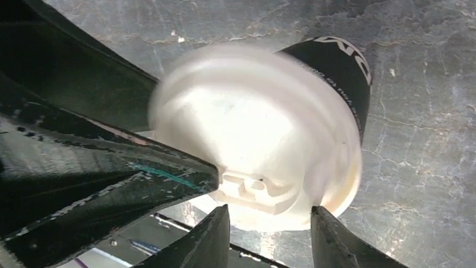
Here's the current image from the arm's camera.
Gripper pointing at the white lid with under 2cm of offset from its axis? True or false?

False

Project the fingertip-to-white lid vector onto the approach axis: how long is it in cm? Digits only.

2.1

